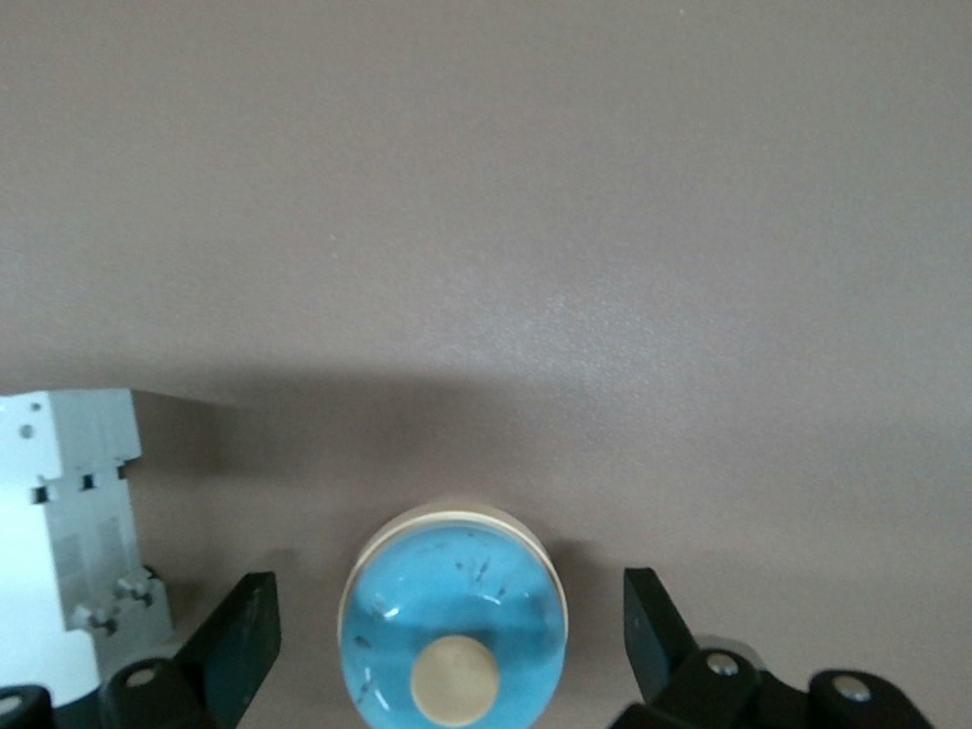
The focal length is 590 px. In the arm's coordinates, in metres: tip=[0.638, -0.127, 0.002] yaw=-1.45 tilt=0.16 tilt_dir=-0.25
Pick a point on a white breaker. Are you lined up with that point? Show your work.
White breaker: pixel (82, 608)
Going straight down, the gripper lands at: (450, 580)
Gap right in the picture ~ -0.087 m
Gap up in the picture ~ 0.003 m
Picture right, in the arm's axes = (cos(yaw), sin(yaw)) = (cos(-1.45), sin(-1.45)) = (0.121, -0.993)
Picture up, in the arm's axes = (-sin(yaw), cos(yaw)) = (0.993, 0.121)
Move = gap right * picture right + gap up * picture up = -0.087 * (0.121, -0.993) + 0.003 * (0.993, 0.121) = (-0.008, 0.087) m
Goal = tip + move = (0.638, -0.127) + (-0.008, 0.087) = (0.630, -0.040) m
Distance to move = sqrt((-0.008)**2 + 0.087**2) = 0.087 m
Lined up (within 0.02 m)? 0.087 >= 0.02, so no
